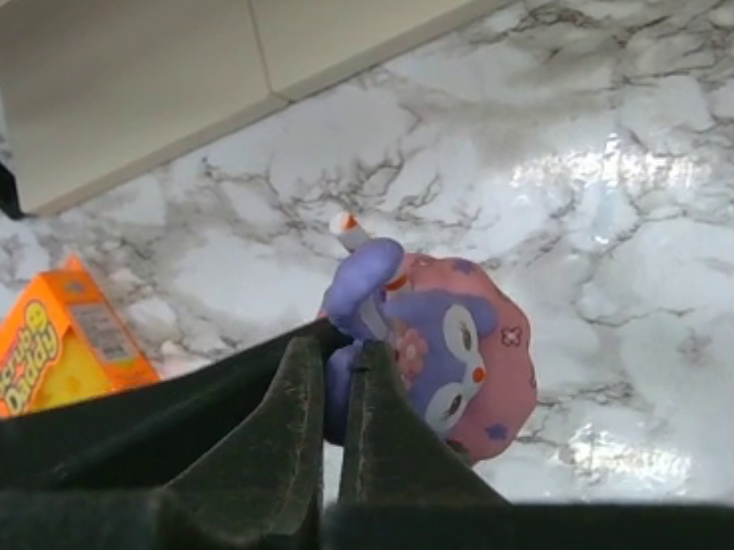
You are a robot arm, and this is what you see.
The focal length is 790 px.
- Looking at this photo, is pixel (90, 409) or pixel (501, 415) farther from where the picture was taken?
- Pixel (501, 415).
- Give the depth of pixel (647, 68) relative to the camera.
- 390 millimeters.
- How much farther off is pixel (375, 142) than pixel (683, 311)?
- 79 millimeters.
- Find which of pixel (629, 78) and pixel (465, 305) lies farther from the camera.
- Pixel (629, 78).
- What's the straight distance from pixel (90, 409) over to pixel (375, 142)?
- 328 millimeters.
